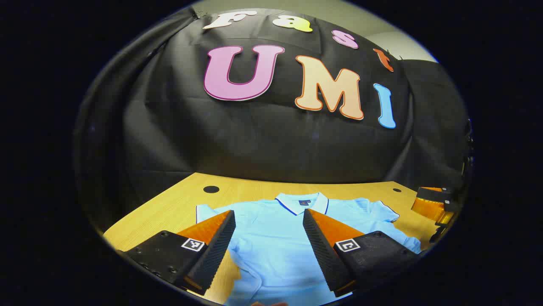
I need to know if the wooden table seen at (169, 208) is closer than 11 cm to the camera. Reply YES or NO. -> NO
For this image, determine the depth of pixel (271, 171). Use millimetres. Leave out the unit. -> 541
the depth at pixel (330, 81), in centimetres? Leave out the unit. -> 46
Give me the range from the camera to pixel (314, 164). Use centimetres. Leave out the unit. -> 54
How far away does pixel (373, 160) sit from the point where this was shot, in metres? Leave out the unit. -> 0.54
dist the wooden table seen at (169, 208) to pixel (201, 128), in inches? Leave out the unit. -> 14
